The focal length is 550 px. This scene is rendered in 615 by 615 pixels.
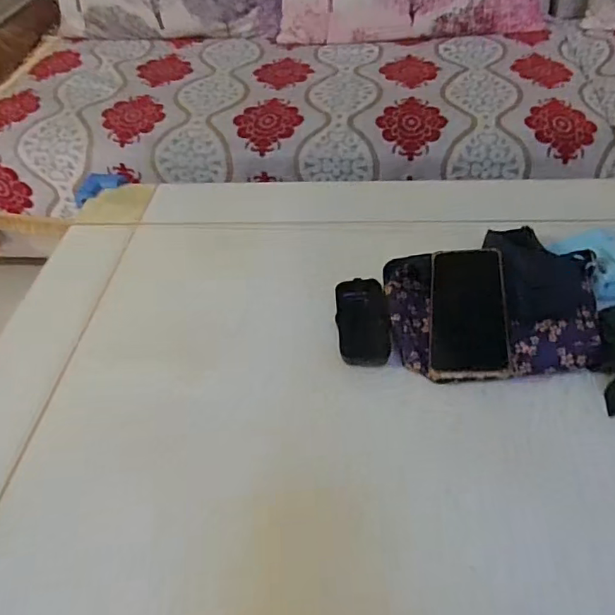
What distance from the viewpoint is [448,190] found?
0.809 metres

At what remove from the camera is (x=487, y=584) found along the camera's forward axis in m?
0.424

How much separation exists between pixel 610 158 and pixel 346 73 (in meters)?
0.570

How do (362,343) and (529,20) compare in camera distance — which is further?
(529,20)

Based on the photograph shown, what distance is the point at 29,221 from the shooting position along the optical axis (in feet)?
3.948

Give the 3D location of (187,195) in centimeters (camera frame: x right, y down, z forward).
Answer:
(-17.9, -17.1, 83.3)

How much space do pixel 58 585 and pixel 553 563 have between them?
377mm

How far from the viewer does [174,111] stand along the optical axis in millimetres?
1119

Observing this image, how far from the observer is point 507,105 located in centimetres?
104.0

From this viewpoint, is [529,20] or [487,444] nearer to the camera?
[487,444]

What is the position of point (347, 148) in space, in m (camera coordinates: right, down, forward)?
(0.076, -0.304, 1.024)

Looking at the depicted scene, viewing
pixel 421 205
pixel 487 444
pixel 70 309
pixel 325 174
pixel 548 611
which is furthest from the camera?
pixel 325 174

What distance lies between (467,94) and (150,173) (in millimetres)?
662

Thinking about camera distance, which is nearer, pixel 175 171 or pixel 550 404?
pixel 550 404

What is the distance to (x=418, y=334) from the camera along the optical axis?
0.561 metres

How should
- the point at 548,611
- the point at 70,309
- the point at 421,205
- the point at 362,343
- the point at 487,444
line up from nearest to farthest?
the point at 548,611 → the point at 487,444 → the point at 362,343 → the point at 70,309 → the point at 421,205

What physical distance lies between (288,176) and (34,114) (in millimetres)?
548

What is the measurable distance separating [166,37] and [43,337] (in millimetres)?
1014

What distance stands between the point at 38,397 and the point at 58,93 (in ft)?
2.822

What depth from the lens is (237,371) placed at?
0.561m

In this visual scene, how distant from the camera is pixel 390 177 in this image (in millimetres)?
1019

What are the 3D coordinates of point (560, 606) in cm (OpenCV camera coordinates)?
(18.5, 21.5, 40.9)

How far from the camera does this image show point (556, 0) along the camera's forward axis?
137.6 cm
